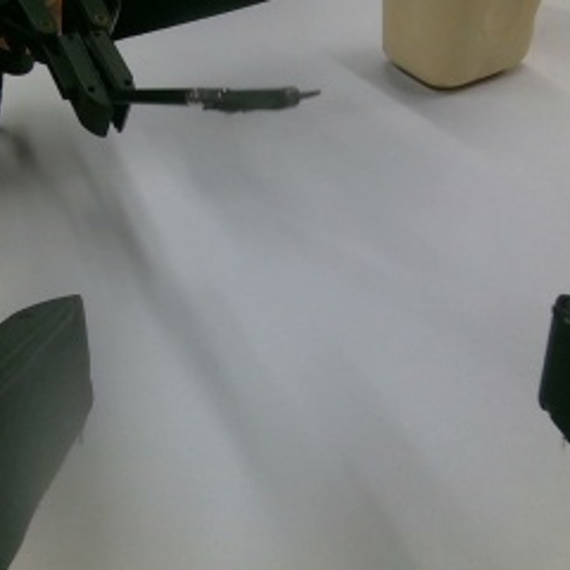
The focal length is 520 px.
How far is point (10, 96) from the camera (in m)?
0.461
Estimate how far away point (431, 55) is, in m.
0.339
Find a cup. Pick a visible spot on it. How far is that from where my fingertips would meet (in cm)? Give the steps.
Where the fingertips would meet: pixel (310, 314), depth ≈ 11.2 cm
Cup: pixel (457, 36), depth ≈ 32.3 cm
Ahead = object depth − fingertip depth = 32.3 − 11.2 = 21.1 cm
Right of the fingertips ≈ 10.9 cm
Down from the fingertips ≈ -16.2 cm
Distance = √(ahead² + right² + down²) = √(21.1² + 10.9² + (-16.2)²) = 28.7 cm
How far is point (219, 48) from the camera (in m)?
0.461
